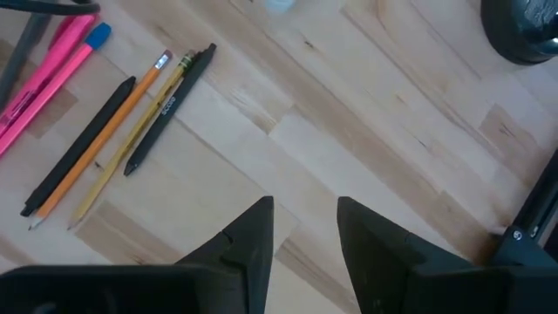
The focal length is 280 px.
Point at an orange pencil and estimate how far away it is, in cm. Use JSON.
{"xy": [85, 158], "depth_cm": 24.3}
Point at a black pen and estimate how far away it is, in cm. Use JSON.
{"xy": [202, 60], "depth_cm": 26.6}
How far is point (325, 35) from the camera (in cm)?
30.1
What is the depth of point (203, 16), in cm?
27.4
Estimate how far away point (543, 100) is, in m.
0.36
